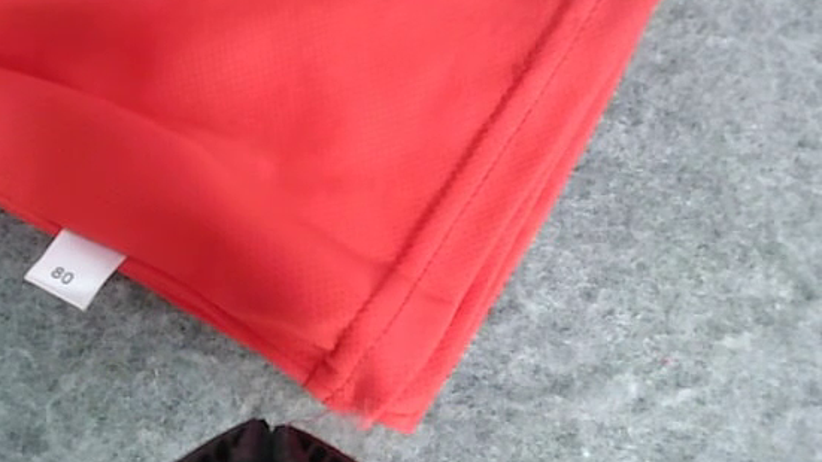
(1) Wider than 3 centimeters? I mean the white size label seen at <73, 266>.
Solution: No
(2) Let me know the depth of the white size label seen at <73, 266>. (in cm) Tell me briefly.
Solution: The camera sees the white size label seen at <73, 266> at a depth of 16.4 centimeters.
